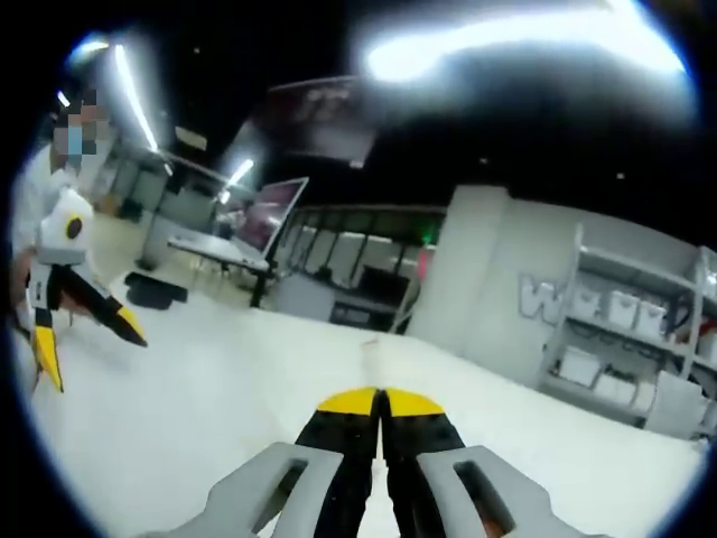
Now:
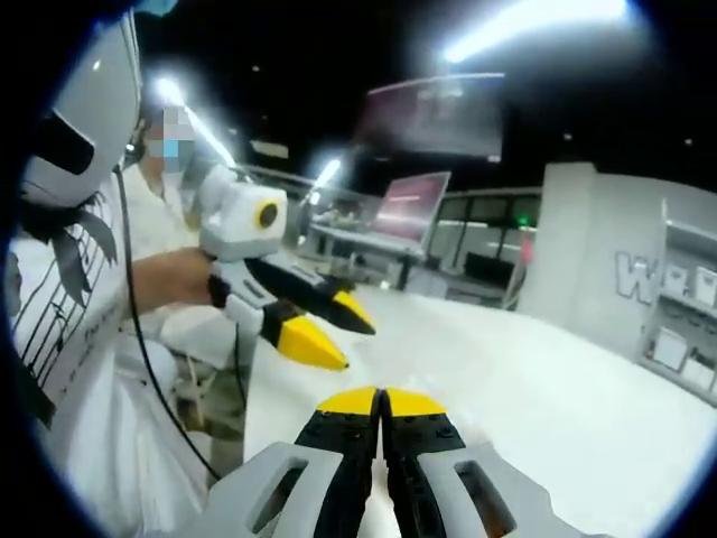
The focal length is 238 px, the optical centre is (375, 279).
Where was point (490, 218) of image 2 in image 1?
[393, 233]
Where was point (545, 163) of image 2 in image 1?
[455, 184]
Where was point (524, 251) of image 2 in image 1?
[420, 268]
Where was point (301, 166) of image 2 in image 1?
[216, 161]
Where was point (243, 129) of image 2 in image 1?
[172, 113]
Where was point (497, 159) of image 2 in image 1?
[360, 165]
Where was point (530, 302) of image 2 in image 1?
[424, 318]
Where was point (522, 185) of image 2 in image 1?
[430, 204]
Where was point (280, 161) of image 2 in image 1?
[198, 153]
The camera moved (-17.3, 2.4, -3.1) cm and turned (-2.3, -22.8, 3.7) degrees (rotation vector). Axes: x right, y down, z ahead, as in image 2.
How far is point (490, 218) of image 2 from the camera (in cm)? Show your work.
Same point in image 1: (393, 233)
Lens distortion: too large to triangulate
Depth ≈ 366.7 cm
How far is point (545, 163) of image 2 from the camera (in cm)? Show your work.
Same point in image 1: (455, 184)
Lens distortion: too large to triangulate
Depth ≈ 234.0 cm
